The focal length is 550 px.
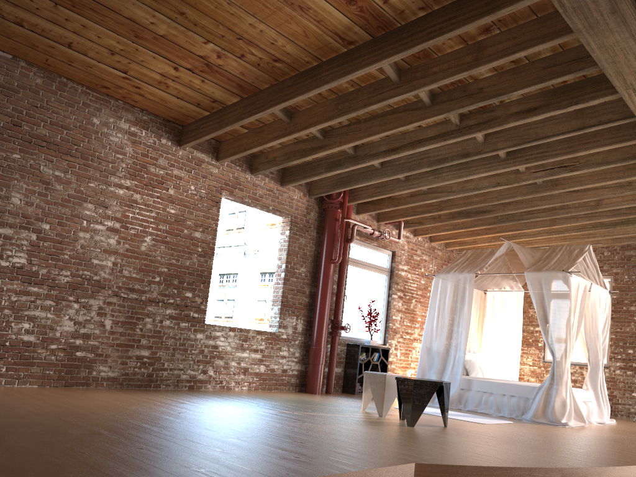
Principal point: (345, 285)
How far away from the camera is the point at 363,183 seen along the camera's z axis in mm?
8021

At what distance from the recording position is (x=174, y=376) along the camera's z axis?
7.01 metres

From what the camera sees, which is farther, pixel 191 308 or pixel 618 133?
pixel 191 308

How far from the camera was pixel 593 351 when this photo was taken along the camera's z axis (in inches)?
337

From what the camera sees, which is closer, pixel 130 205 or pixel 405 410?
pixel 405 410

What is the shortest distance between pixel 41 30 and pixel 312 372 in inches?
218

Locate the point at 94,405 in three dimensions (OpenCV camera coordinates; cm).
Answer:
(-224, 107, 490)

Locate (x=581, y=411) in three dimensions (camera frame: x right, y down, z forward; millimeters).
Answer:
(3280, 1739, 7585)

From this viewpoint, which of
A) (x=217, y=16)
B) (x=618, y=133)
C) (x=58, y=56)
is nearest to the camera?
(x=217, y=16)

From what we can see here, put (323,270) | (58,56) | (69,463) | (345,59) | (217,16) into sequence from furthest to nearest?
(323,270), (58,56), (345,59), (217,16), (69,463)

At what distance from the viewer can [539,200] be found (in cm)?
864

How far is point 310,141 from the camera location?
716 cm

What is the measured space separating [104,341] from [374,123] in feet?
13.2

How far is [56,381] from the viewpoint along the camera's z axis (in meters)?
5.97

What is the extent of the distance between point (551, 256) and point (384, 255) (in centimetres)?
315

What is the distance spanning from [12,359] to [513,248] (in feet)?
22.1

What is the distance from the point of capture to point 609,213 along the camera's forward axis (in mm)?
9030

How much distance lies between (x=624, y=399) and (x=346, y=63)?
828cm

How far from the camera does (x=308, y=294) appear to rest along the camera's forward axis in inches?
346

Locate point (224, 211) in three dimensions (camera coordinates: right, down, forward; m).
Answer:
(-6.32, -3.89, 28.61)

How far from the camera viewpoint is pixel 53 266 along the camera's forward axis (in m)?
5.95

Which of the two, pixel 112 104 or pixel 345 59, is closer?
pixel 345 59

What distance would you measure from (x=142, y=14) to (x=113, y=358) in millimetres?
3726
